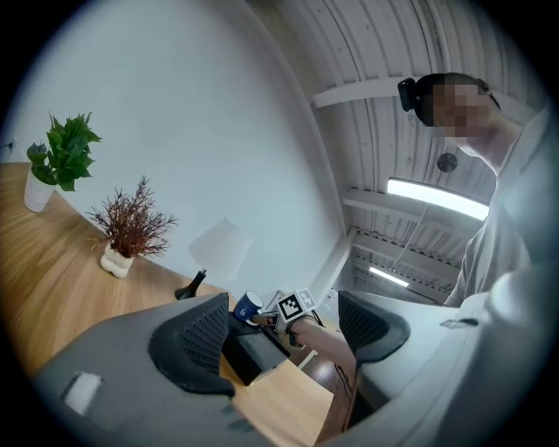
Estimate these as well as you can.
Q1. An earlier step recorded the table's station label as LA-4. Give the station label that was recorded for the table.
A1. LA-4

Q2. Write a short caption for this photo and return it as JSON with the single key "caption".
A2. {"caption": "A gripper's view of a wooden table with two potted plants and a mug, with a person standing nearby"}

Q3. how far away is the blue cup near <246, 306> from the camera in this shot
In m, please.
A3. 0.41 metres

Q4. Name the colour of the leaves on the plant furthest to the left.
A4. green

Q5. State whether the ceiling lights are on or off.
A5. The ceiling lights are on.

